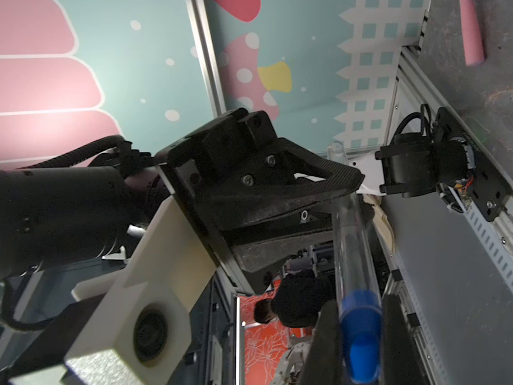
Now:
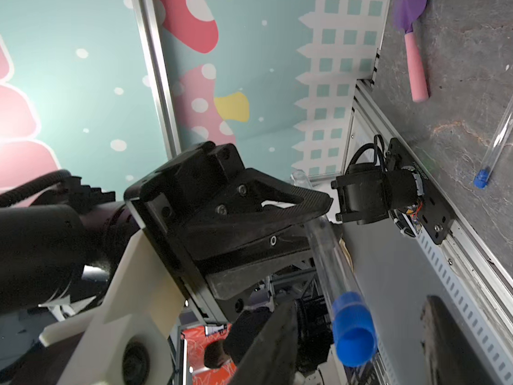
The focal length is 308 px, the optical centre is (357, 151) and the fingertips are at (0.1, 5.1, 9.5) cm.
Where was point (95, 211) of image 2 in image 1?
[142, 174]
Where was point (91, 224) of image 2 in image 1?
[137, 185]
